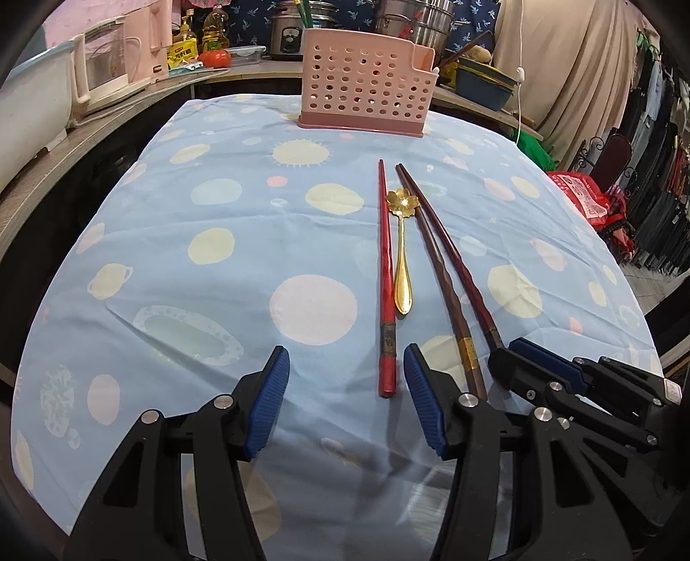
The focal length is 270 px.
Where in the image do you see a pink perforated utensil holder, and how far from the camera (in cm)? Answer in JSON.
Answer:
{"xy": [365, 86], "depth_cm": 27.8}

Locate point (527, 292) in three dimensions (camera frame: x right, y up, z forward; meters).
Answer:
(0.145, -0.010, 0.176)

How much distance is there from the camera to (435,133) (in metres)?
0.37

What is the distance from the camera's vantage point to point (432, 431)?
75mm

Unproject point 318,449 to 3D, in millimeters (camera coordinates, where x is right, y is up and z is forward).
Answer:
(-12, -76, 101)

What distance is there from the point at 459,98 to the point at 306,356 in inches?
34.10

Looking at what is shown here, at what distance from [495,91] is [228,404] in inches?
38.16

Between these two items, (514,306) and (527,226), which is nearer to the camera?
(514,306)

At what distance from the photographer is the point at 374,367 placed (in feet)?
0.43

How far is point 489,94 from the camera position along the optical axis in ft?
1.98

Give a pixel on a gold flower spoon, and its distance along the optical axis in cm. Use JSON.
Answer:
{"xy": [402, 250], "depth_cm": 18.4}

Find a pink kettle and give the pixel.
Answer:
[108,64]

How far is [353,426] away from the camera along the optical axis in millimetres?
110

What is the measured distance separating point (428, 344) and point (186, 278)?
0.501 ft

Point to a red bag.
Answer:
(581, 199)

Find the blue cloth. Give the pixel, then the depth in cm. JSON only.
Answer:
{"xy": [215, 258], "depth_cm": 16.0}

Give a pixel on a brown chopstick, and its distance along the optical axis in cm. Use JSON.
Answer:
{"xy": [436, 263], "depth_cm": 18.0}

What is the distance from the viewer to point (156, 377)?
0.11 meters

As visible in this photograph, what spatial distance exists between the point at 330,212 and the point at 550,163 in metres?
1.24

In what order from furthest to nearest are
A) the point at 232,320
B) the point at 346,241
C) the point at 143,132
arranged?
the point at 143,132, the point at 346,241, the point at 232,320

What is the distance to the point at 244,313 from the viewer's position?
13.9 cm

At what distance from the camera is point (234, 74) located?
0.50m
